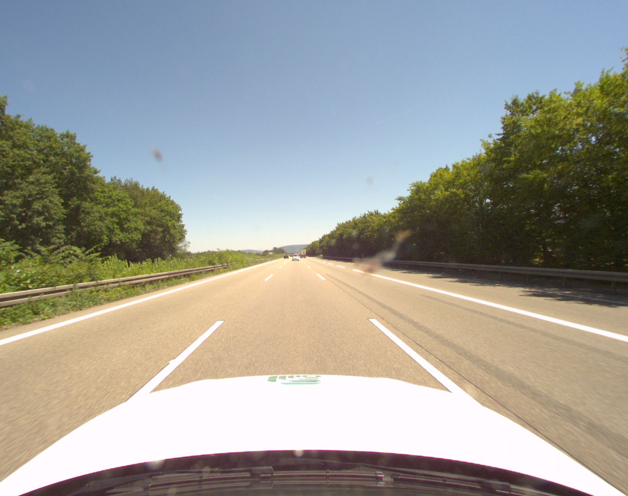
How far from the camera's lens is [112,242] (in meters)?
48.6

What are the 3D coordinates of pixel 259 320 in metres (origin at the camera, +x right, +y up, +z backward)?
(-1.31, -1.66, -7.49)

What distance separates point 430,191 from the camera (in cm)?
2874

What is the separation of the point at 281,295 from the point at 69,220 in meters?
48.2

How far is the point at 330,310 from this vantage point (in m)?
8.79

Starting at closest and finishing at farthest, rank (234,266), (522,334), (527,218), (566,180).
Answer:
(522,334)
(566,180)
(527,218)
(234,266)

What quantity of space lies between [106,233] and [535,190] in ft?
161

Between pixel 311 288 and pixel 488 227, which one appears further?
pixel 488 227

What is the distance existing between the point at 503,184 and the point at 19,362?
24996 mm

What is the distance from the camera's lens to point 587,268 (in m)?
15.6

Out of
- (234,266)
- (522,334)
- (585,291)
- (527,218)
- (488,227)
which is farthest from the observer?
(234,266)

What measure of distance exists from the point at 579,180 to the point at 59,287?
2033 cm

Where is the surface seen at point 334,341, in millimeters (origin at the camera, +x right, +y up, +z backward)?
(327, -1584, -5677)

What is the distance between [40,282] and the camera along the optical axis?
8694 mm

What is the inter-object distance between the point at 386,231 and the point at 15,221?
4372cm

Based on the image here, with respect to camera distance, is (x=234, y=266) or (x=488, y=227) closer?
(x=488, y=227)

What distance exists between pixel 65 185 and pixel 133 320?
4763 centimetres

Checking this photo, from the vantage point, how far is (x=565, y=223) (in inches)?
657

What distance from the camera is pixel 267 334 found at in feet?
20.1

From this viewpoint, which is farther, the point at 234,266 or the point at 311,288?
the point at 234,266

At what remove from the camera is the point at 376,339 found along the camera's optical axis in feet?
18.8

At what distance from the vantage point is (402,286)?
1525 centimetres

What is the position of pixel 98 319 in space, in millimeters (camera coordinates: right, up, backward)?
(-5329, -1737, -7647)
